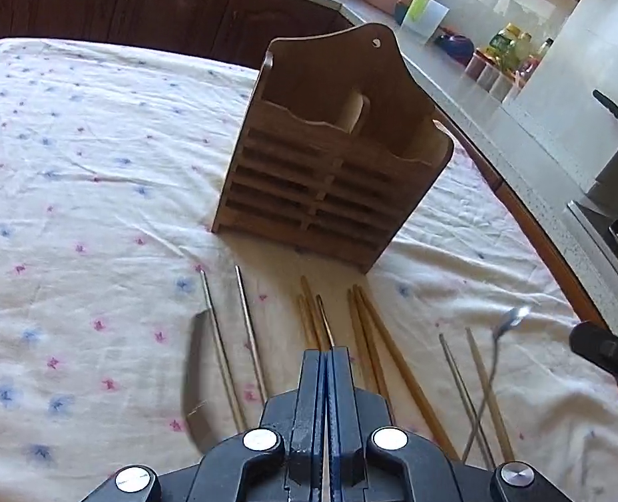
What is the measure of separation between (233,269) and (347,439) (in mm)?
232

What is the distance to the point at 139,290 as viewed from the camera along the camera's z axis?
0.840 feet

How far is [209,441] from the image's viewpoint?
0.207 meters

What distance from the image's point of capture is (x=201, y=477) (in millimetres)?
69

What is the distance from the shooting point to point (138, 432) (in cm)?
19.3

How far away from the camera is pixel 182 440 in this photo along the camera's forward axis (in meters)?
0.201

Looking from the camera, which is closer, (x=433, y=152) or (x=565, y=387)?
(x=433, y=152)

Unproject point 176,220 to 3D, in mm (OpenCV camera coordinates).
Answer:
(-105, -25, 315)

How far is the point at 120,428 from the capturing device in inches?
7.48

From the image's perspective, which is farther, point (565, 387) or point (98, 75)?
point (98, 75)

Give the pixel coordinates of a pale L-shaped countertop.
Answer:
[526,137]

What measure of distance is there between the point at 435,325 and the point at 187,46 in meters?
1.240

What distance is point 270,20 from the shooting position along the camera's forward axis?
3.962ft

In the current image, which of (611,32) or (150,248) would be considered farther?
(611,32)

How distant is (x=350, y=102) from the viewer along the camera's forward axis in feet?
0.963

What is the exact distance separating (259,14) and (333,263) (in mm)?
1152

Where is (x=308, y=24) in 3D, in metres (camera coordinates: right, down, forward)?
(-0.005, -0.767, 1.242)

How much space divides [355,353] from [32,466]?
22.7 centimetres
